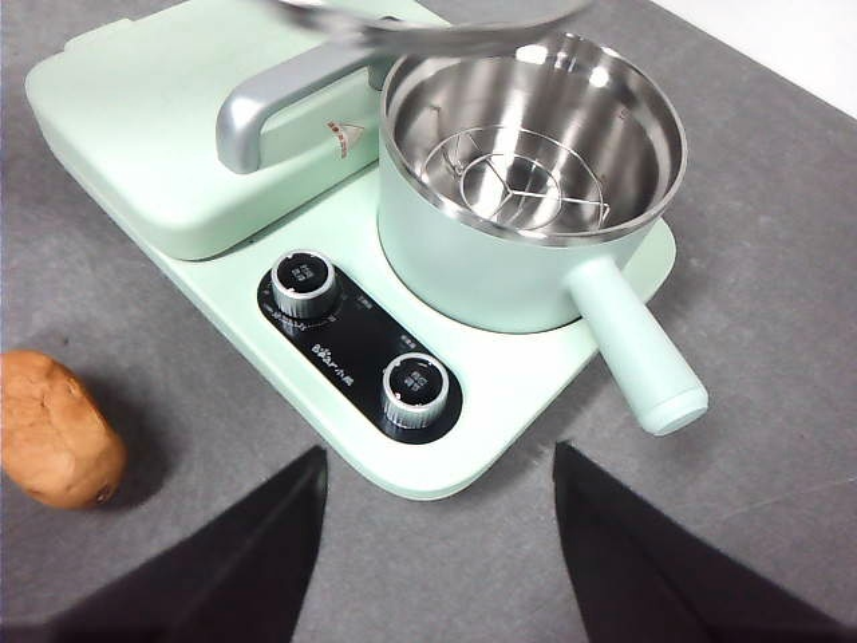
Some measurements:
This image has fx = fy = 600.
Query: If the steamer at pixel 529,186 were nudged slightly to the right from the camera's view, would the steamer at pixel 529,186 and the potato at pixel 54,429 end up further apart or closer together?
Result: Further apart
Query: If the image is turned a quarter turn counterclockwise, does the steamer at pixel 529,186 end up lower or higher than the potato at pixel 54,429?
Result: Higher
